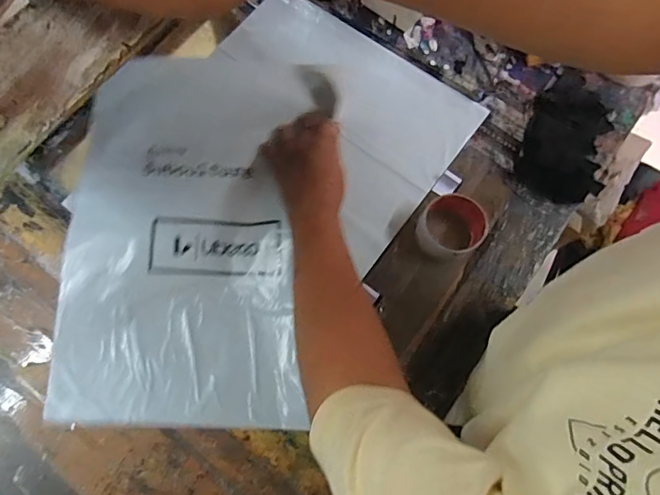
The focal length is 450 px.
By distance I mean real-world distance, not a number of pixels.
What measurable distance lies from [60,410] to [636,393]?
58.4 cm

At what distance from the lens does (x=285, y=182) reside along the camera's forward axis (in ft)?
1.667

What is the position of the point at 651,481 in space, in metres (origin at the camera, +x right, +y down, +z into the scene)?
(0.124, 0.092, 0.189)

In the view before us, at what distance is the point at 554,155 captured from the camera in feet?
2.213

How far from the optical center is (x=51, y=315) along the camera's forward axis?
1.884 ft

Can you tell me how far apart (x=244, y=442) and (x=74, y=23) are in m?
0.495

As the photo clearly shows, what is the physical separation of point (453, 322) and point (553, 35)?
425 mm

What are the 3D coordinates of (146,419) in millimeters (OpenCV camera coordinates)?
(-228, 213, 540)

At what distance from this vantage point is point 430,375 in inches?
23.18

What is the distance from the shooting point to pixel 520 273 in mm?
633

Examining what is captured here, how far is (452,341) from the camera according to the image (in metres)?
0.606

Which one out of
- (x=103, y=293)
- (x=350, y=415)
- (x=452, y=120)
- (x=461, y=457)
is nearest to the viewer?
(x=461, y=457)

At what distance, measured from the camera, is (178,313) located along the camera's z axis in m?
0.579

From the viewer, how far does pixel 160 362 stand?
562mm

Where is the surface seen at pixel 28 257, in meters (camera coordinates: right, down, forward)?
(-0.419, 0.014, 0.591)

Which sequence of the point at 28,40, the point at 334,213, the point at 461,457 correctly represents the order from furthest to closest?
the point at 334,213 > the point at 461,457 > the point at 28,40

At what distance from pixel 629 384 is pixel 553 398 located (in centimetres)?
4.1

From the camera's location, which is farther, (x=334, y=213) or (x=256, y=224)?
(x=256, y=224)

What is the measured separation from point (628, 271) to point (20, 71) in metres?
0.368

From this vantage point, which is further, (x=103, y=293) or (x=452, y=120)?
(x=452, y=120)

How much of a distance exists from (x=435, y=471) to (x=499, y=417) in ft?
0.390

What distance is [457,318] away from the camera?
0.616 meters
